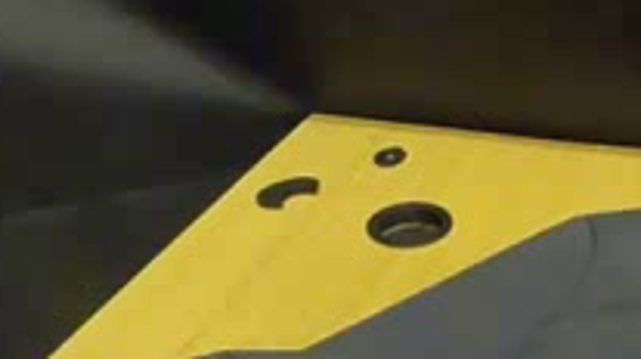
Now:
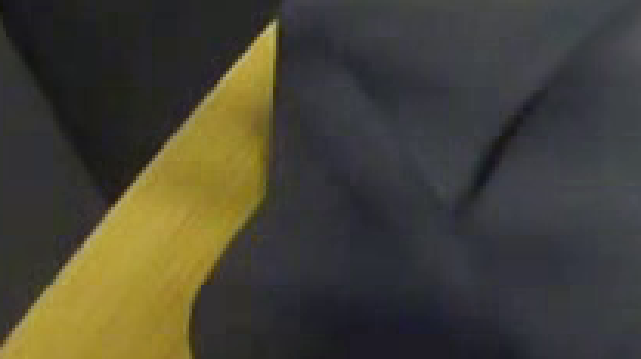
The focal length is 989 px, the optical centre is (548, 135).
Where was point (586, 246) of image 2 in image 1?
out of view
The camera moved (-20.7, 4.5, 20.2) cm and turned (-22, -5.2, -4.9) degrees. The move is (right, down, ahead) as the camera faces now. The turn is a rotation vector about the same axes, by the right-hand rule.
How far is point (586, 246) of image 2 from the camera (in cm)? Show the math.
In image 1: out of view, so can't triangulate
Estimated depth ≈ 17.5 cm
